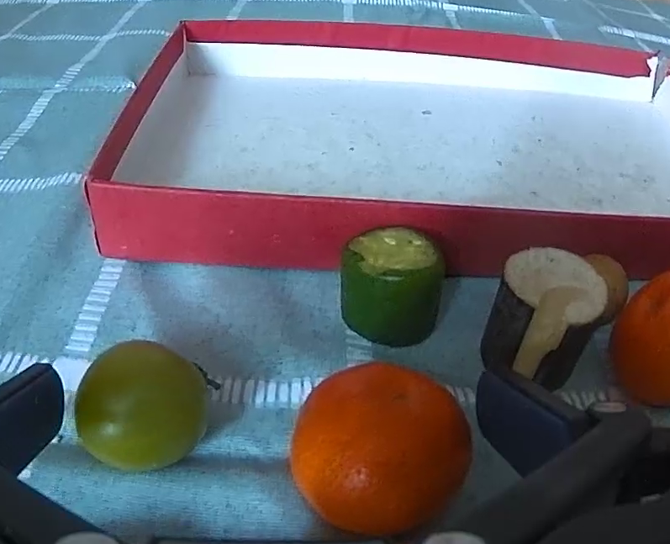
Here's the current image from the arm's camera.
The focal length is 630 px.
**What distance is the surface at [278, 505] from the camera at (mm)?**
154 millimetres

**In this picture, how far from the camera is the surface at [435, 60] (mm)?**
360 millimetres

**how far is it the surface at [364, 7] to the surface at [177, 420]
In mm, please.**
445 millimetres

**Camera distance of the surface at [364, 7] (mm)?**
500 millimetres

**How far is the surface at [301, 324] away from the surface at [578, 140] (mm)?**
208 millimetres

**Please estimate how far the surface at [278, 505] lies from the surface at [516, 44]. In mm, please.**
313 millimetres

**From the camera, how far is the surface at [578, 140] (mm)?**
325 millimetres

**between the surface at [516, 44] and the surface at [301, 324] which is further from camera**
the surface at [516, 44]

